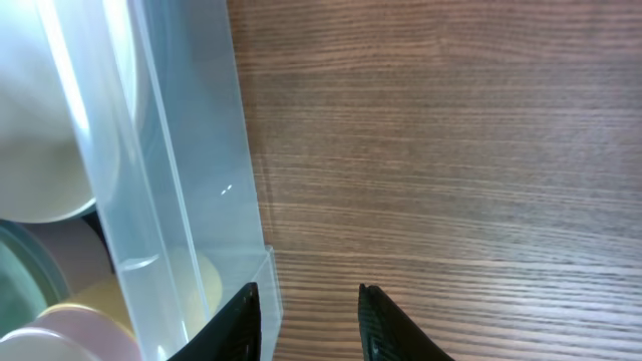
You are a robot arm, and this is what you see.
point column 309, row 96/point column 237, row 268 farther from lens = point column 237, row 268
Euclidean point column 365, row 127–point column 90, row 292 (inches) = 7
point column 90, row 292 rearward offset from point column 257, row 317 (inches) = 3
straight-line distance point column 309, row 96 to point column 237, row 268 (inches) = 5
